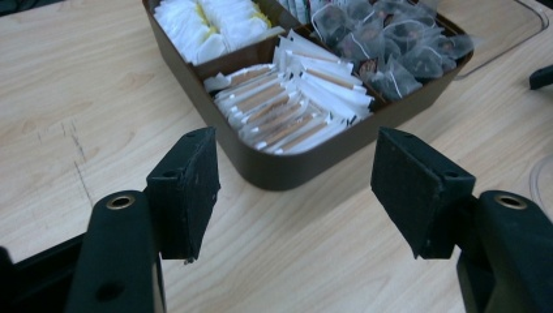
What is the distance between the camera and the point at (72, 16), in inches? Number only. 13.7
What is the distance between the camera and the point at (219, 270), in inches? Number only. 8.2
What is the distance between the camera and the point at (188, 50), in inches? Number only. 10.8
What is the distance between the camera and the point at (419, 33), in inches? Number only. 10.7
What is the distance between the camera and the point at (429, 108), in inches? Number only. 12.0
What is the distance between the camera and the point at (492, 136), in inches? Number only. 11.4
